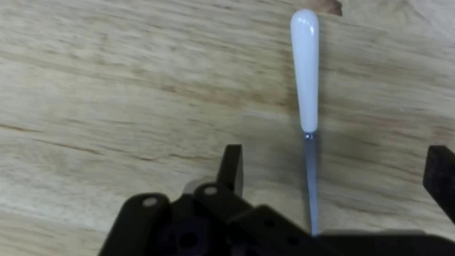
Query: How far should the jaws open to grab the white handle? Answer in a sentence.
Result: My estimate is 1.1 cm.
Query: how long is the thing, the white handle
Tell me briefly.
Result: Roughly 6.1 cm.
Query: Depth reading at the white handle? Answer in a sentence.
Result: I'd estimate 16.1 cm.
